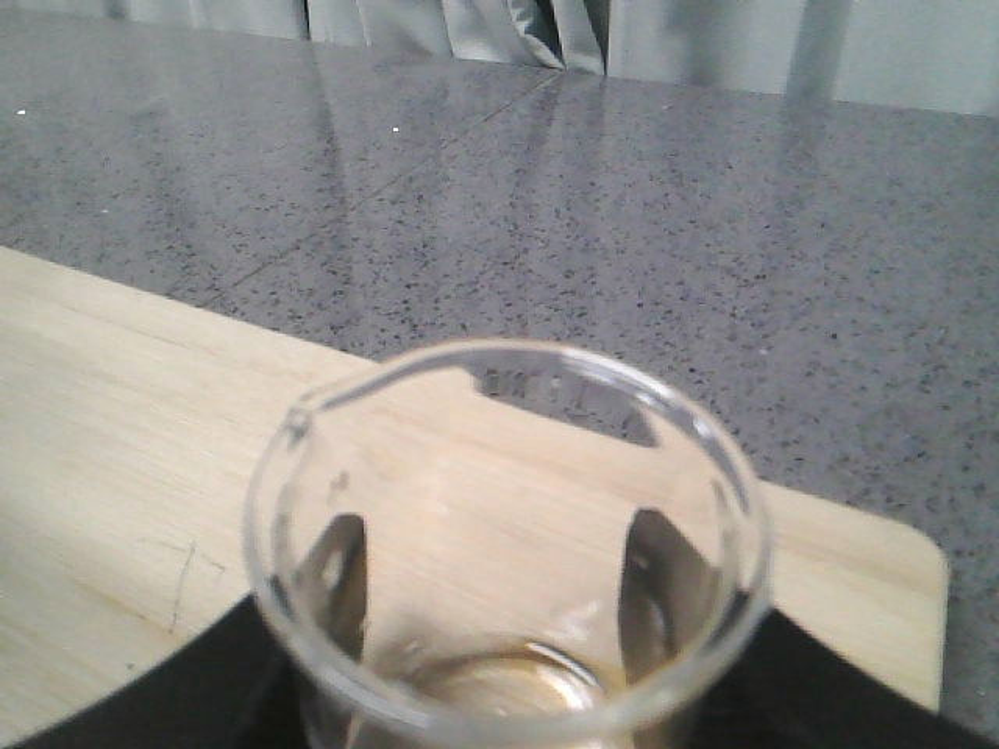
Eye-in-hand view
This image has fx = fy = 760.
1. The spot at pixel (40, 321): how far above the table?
1.9 cm.
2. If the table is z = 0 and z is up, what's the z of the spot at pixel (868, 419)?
0.0 cm.
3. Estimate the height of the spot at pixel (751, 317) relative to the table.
0.0 cm.
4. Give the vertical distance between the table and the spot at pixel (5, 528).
1.8 cm.
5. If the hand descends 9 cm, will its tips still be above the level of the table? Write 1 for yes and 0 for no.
0.
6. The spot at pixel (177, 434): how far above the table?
1.9 cm.
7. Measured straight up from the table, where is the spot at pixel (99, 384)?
1.9 cm.
